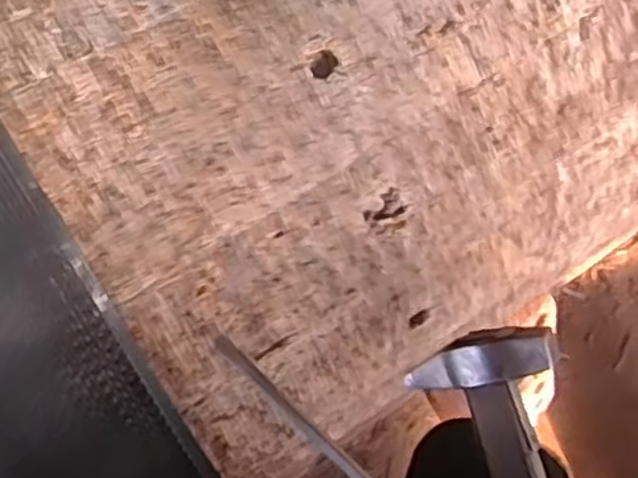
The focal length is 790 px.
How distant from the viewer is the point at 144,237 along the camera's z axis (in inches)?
14.75

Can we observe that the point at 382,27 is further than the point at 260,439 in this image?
No

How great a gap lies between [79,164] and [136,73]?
0.167 feet

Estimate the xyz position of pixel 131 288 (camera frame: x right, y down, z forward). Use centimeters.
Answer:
(-9.2, 2.4, 37.8)

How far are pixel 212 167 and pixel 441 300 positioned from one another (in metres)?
0.187

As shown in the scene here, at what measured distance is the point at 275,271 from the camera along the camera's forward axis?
16.29 inches

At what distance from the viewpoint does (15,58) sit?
1.137ft

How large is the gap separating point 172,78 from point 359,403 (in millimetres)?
254

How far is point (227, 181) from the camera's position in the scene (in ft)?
1.271

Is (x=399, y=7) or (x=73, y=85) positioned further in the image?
(x=399, y=7)

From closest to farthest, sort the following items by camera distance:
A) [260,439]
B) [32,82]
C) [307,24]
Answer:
[32,82] < [307,24] < [260,439]

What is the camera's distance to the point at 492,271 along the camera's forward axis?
514mm

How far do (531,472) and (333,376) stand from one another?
0.388 ft

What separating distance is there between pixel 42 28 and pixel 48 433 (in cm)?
19.4

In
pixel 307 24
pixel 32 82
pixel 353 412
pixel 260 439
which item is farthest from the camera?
pixel 353 412

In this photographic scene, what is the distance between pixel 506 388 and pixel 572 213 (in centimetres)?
15.2

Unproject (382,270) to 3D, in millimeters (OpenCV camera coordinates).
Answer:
(34, 17, 450)

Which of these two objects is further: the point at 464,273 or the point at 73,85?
the point at 464,273

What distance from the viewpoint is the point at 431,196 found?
1.471ft

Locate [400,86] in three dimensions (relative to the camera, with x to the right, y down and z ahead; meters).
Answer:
(0.042, -0.080, 0.416)

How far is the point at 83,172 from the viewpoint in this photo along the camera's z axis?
358 millimetres

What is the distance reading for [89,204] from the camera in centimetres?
36.1

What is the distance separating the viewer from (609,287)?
1.033m
